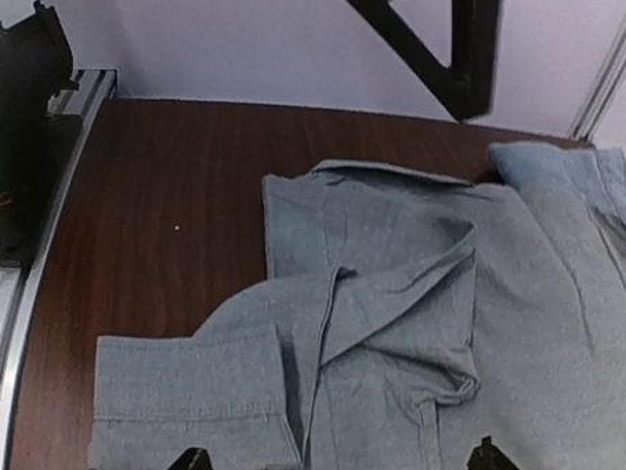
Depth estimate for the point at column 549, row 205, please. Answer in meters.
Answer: 0.415 m
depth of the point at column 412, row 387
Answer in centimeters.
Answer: 29.1 cm
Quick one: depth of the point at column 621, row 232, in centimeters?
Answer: 40.8 cm
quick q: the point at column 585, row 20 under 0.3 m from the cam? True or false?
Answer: false
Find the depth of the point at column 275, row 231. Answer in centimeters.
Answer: 36.7 cm
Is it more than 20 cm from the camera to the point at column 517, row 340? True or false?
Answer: true
